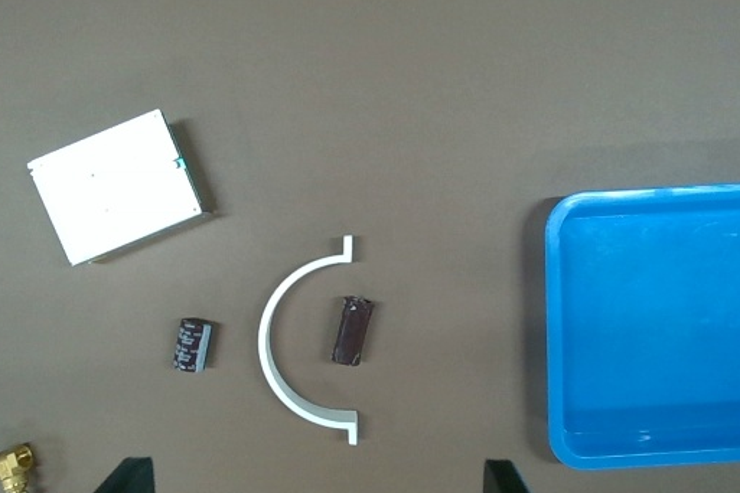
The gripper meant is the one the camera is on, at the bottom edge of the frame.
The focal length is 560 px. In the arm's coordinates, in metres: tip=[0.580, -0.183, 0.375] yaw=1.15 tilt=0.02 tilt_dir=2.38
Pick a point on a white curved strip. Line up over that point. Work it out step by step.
White curved strip: pixel (344, 420)
Spot straight below the gripper: (340, 318)
Error right in the image ≈ 0.000 m
Error up in the image ≈ -0.098 m
Image right, in the arm's axes = (cos(yaw), sin(yaw)) = (cos(1.15), sin(1.15)) = (0.408, 0.913)
Image up, in the arm's axes = (-sin(yaw), cos(yaw)) = (-0.913, 0.408)
Move = error right * image right + error up * image up = 0.000 * (0.408, 0.913) + (-0.098) * (-0.913, 0.408) = (0.089, -0.040) m
Target = tip + move = (0.580, -0.183) + (0.089, -0.040) = (0.669, -0.223) m
Length of the move = sqrt(0.089^2 + (-0.040)^2) = 0.098 m
Lined up already (within 0.02 m)? 0.098 >= 0.02, so no
